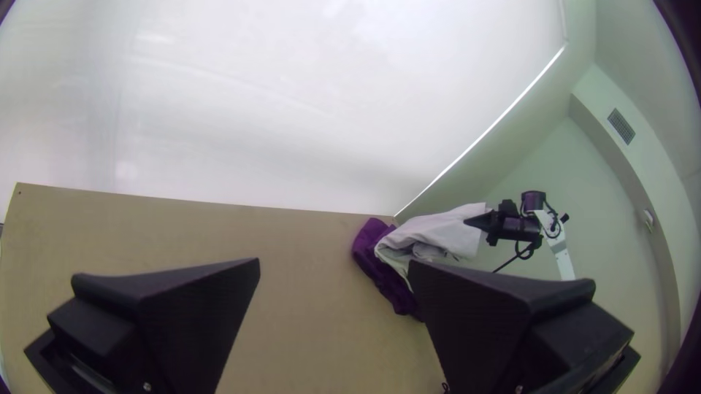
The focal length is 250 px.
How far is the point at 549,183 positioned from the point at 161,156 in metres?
2.242

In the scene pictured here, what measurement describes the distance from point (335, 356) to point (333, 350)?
0.014m

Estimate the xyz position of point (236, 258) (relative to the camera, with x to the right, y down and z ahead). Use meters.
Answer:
(-0.195, 0.116, 0.479)

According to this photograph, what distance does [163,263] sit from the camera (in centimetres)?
36.9

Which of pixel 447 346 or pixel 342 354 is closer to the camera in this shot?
pixel 447 346

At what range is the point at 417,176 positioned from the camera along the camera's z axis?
1.079 meters

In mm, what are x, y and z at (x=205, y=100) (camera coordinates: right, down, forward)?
(-267, -213, 450)

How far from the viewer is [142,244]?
0.358 m

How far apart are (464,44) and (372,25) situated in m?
0.338

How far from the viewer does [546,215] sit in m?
0.437

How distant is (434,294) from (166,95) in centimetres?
54.8

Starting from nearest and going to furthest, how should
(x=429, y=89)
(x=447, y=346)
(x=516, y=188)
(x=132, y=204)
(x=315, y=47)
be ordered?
(x=447, y=346), (x=132, y=204), (x=315, y=47), (x=429, y=89), (x=516, y=188)

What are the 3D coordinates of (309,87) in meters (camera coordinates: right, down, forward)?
(-0.054, -0.263, 0.538)

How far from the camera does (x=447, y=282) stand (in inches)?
3.00

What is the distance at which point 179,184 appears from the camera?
58.4 cm

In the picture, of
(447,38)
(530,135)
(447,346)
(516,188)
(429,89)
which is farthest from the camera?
(516,188)

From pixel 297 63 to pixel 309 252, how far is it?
44.3 cm

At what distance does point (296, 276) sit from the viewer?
54.1 centimetres

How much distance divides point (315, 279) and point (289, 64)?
48.2cm

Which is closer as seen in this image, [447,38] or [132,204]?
[132,204]

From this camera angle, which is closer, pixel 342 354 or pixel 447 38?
pixel 342 354

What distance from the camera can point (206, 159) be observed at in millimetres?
569

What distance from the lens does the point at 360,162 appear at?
830 mm
